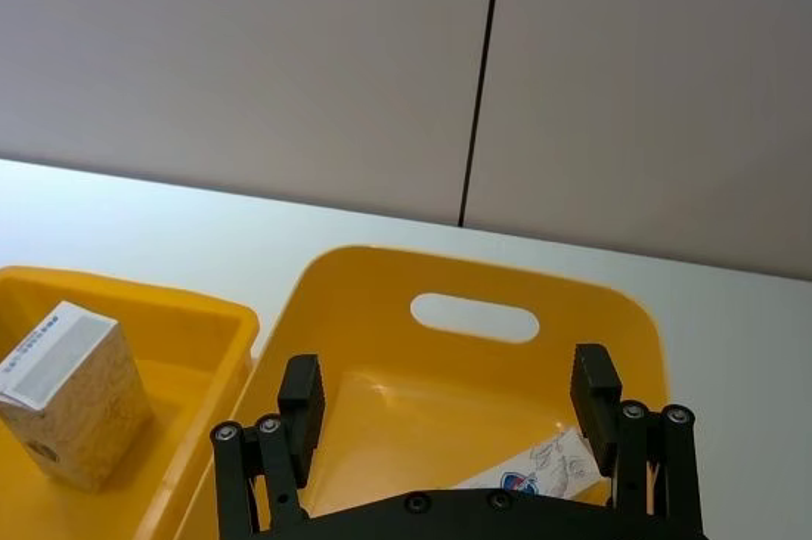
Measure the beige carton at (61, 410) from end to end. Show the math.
Physical span ~ 7.4 cm
Endpoints: (25, 447), (128, 345)
Span in the image = sqrt((128 - 25)**2 + (447 - 345)**2) = 145 px
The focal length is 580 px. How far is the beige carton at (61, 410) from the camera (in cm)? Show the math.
Distance = focal length * physical span / span in the image = 580 * 7.4 / 145 = 29.6 cm
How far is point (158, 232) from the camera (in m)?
0.51
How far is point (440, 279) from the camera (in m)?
0.35
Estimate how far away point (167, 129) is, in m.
0.53
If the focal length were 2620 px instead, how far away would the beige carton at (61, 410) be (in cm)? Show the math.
Distance = focal length * physical span / span in the image = 2620 * 7.4 / 145 = 133.7 cm
